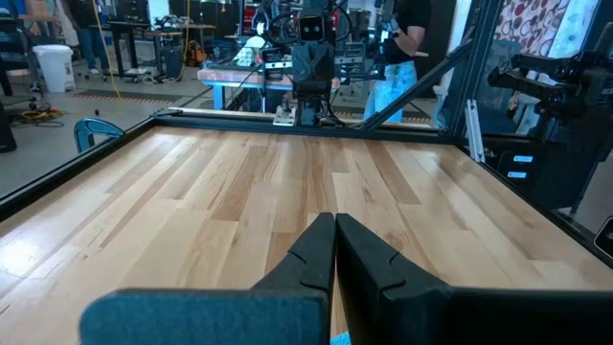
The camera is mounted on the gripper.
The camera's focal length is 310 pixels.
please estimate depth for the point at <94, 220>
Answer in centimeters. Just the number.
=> 37.9
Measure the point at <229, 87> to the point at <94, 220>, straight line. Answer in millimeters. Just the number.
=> 1624
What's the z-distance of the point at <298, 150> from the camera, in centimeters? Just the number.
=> 64.6
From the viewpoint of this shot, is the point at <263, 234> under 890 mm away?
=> yep
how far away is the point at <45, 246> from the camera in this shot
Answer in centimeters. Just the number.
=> 33.2
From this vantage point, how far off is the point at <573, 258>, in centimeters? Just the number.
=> 37.6
